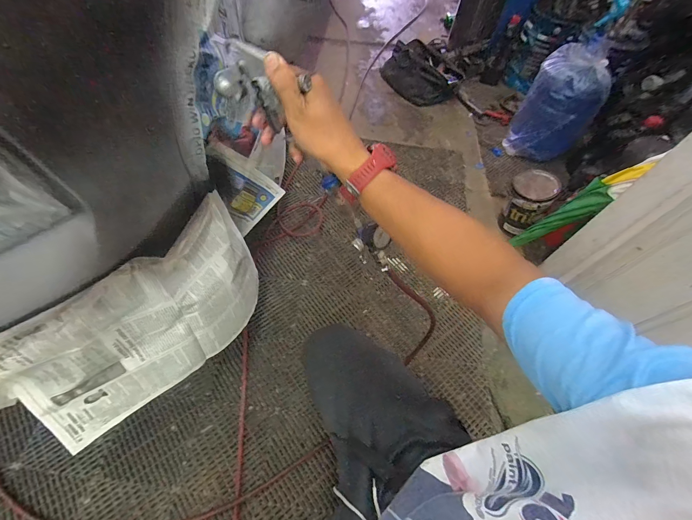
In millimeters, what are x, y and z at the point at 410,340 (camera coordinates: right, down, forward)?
(205, 256, 981)

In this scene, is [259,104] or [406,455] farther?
[406,455]

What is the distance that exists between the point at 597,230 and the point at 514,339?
705mm

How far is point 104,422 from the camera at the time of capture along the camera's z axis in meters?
0.604

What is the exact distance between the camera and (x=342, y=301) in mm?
1049

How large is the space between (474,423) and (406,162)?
1.110m

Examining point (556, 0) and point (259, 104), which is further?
point (556, 0)

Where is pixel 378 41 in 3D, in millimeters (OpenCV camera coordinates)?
(231, -1539, 2184)

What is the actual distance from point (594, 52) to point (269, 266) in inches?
57.04

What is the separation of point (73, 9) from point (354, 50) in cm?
213.4

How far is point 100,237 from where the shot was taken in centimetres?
45.1

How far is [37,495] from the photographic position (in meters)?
0.737

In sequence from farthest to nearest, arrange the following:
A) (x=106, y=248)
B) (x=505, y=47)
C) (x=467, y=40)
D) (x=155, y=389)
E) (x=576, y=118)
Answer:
(x=467, y=40)
(x=505, y=47)
(x=576, y=118)
(x=155, y=389)
(x=106, y=248)

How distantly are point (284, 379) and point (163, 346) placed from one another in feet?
1.264

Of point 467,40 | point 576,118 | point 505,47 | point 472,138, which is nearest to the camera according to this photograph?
point 576,118

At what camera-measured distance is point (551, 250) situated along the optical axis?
42.89 inches

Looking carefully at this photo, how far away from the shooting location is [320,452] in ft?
2.676

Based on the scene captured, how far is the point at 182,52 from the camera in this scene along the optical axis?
476 mm

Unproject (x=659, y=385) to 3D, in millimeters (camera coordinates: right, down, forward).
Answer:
(202, 80, 199)

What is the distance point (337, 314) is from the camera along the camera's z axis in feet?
3.367

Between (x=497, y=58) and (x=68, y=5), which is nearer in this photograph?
(x=68, y=5)

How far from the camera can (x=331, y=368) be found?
59.4 cm

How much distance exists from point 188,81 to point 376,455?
2.242ft
